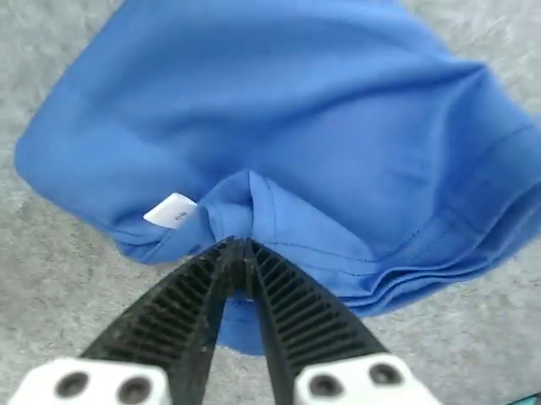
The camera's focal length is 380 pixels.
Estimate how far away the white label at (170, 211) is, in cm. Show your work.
Physical size ≈ 1.3 cm
Edges: (161, 202), (182, 223)
Size in pixels = sqrt((182 - 161)^2 + (223 - 202)^2) = 30 px
Distance from the camera = focal length * physical size / size in pixels = 380 * 1.3 / 30 = 16.5 cm
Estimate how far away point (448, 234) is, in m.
0.173
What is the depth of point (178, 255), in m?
0.173
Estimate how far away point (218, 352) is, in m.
0.214
